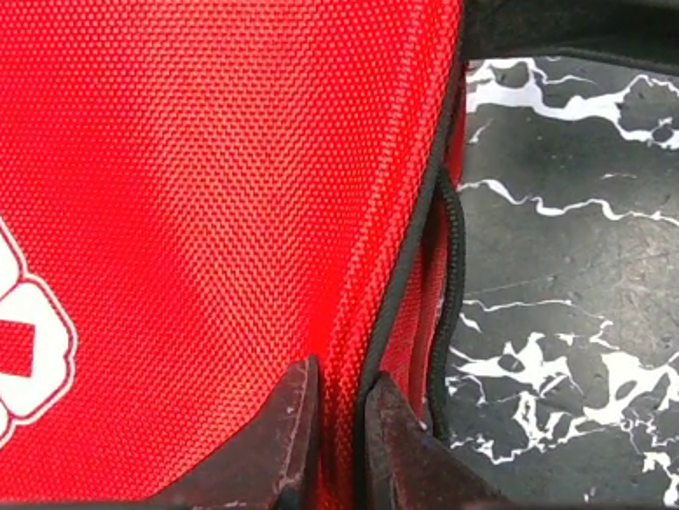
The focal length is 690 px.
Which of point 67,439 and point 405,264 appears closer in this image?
point 405,264

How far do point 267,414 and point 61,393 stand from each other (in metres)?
0.072

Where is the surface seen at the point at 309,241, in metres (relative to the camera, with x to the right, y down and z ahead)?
(-0.006, -0.003, 0.142)

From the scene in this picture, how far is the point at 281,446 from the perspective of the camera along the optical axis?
0.096 metres

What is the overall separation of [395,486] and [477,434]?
0.599 feet

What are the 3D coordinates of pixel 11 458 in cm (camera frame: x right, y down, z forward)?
(-7.8, 4.9, 16.1)

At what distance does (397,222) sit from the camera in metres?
0.131

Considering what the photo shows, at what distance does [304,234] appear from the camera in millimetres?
142

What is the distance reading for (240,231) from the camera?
0.477 feet

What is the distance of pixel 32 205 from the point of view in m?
0.158

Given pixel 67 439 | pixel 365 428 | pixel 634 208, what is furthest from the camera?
pixel 634 208

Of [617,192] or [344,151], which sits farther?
[617,192]

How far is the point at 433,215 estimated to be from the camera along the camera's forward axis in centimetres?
15.3

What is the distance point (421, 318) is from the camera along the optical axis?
161mm

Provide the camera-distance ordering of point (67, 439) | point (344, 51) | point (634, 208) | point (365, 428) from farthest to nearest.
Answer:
point (634, 208)
point (67, 439)
point (344, 51)
point (365, 428)

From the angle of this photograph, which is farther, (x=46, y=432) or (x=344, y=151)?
(x=46, y=432)

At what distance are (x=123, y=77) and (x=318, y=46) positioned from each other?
0.043 m

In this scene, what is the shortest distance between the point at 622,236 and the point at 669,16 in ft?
0.433

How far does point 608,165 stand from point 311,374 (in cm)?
16.5

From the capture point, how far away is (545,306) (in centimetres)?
25.2

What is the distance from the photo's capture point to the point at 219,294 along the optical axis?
0.482ft

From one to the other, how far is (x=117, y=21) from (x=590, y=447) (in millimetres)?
212

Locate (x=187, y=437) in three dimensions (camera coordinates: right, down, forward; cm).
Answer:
(-3.4, 4.1, 15.1)
